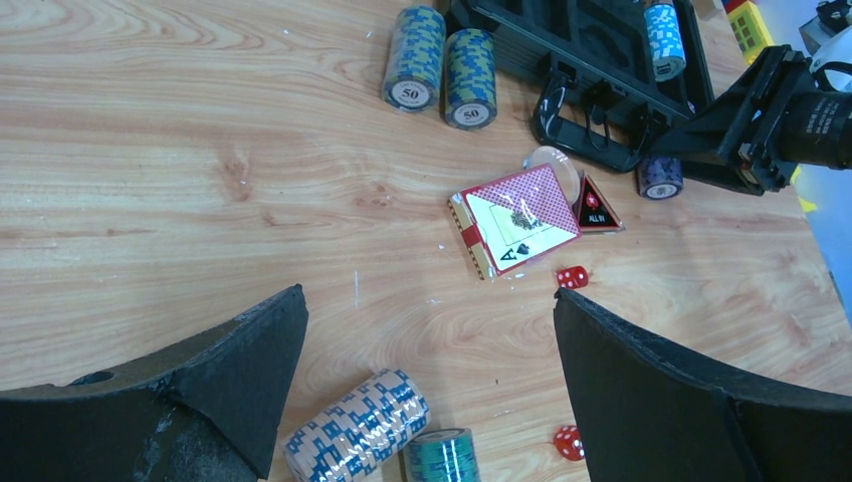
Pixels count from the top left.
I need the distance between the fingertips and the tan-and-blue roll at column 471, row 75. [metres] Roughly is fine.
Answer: 0.23 m
